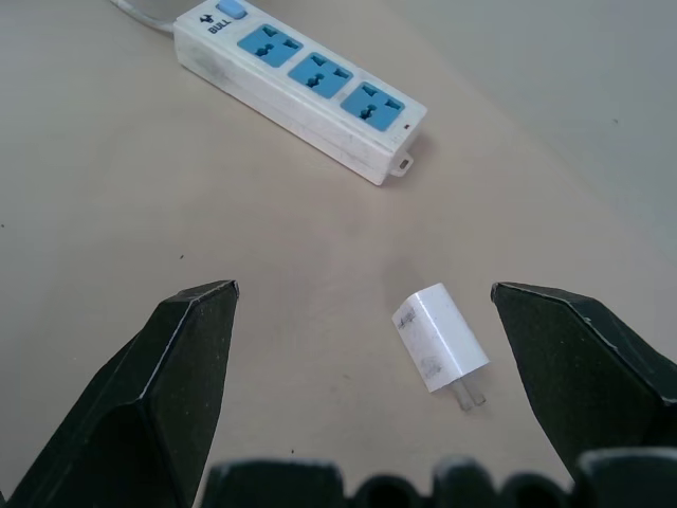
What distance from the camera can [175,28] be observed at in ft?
0.905

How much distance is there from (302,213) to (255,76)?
9.5 centimetres

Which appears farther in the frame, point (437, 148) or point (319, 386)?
point (437, 148)

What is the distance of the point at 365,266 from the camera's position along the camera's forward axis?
25.9 cm

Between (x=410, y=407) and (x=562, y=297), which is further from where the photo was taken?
(x=410, y=407)

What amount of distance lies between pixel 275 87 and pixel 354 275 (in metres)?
0.132

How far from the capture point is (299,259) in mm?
251

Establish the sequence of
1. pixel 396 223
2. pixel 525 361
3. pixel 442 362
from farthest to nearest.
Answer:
pixel 396 223 > pixel 442 362 > pixel 525 361

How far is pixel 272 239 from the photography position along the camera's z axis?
25.3cm

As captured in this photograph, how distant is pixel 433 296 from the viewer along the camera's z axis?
0.217m

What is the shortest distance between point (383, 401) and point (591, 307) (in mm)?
163

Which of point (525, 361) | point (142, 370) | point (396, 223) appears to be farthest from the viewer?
point (396, 223)

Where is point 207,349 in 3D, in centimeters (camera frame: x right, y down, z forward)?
(-2.4, 1.8, 8.0)

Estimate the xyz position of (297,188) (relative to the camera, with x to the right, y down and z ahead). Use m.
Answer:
(-0.023, -0.042, 0.276)

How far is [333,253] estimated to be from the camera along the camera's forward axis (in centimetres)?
25.8

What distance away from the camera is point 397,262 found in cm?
26.5

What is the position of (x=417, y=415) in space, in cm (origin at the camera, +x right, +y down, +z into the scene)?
(4.4, 8.5, 21.9)

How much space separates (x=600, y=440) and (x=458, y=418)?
0.167 metres

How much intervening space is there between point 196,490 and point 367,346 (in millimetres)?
169

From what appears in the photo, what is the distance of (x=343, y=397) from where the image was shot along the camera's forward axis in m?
0.216

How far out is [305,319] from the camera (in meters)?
0.233

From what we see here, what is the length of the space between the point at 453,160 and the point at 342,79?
105mm
